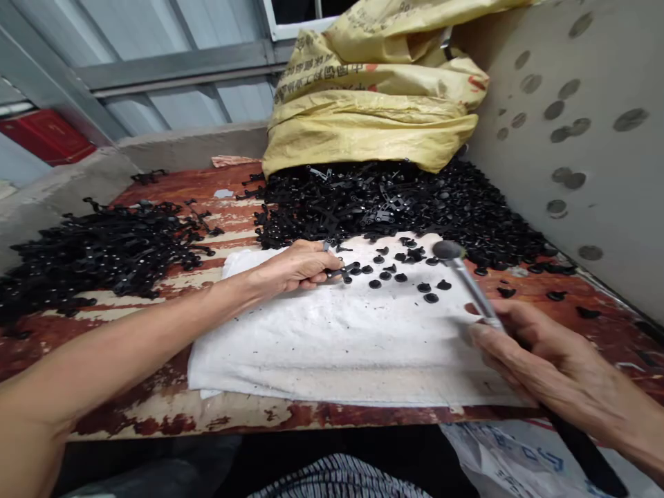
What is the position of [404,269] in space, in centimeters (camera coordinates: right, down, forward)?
(10.1, 3.8, 31.4)

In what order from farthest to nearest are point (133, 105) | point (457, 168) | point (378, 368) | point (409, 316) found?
point (133, 105)
point (457, 168)
point (409, 316)
point (378, 368)

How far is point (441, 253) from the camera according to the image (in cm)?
20.4

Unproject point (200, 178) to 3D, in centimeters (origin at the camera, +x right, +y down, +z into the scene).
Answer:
(-41.0, -28.8, 63.8)

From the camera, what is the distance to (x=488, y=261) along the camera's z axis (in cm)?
33.1

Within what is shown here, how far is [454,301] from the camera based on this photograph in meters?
0.27

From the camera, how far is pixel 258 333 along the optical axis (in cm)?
25.4

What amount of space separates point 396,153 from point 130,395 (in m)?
0.57

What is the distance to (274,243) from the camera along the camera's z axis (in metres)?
0.37

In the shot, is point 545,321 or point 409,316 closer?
point 545,321

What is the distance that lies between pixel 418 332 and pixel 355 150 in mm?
381

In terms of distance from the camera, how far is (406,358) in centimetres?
22.9

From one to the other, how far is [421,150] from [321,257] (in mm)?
326

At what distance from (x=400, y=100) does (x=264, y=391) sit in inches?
22.97

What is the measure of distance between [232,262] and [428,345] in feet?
1.01

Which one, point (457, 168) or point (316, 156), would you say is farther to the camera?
point (457, 168)

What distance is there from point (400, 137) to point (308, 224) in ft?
0.82

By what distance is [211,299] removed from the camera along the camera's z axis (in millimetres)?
183

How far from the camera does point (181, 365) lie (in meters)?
0.25

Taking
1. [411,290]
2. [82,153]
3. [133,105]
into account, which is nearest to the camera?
[411,290]

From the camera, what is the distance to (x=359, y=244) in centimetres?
35.4

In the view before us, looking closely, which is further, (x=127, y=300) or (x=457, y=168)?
(x=457, y=168)

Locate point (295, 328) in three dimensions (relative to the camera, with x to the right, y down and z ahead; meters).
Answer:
(-0.046, 0.127, 0.257)
